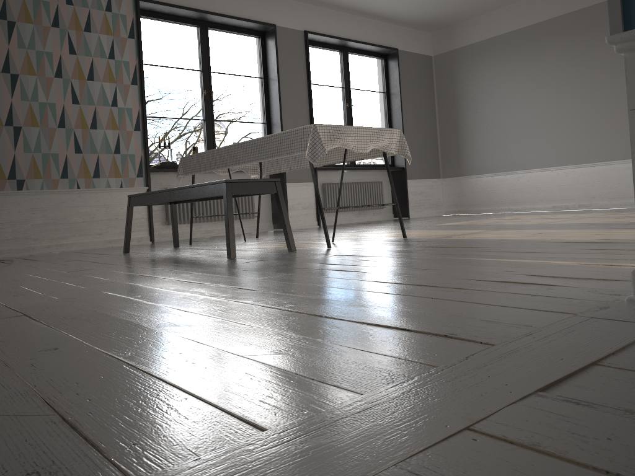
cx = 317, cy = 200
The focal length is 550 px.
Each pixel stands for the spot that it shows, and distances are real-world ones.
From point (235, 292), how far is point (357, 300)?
0.50 m

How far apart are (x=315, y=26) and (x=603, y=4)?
3.67 metres

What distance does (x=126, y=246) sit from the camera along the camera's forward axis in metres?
4.33

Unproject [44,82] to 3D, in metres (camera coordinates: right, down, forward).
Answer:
(-2.60, -1.13, 5.24)

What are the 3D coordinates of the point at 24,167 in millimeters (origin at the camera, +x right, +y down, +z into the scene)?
(-2719, -311, 5092)

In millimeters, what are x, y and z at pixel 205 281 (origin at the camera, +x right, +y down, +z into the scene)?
(-440, 317, 2158)

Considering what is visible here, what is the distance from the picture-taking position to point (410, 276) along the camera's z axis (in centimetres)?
188

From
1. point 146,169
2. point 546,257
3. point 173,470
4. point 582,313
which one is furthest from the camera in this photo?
point 146,169

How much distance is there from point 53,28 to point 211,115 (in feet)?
6.31

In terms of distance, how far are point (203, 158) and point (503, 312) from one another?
3.63m

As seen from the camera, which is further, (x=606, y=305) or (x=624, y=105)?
(x=624, y=105)

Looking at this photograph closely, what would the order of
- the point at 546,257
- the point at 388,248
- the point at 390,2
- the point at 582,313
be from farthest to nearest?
the point at 390,2 > the point at 388,248 > the point at 546,257 > the point at 582,313

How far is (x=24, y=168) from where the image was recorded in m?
5.09

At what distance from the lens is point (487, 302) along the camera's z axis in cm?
134

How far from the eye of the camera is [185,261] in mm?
3144

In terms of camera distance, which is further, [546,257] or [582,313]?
[546,257]

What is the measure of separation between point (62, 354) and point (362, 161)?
165 feet

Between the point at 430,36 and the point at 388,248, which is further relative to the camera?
the point at 430,36

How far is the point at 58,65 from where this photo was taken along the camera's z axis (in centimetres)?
533

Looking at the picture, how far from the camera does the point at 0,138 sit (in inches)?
196

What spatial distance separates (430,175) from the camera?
29.0 feet

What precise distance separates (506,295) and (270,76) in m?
6.06

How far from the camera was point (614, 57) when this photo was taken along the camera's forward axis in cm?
687
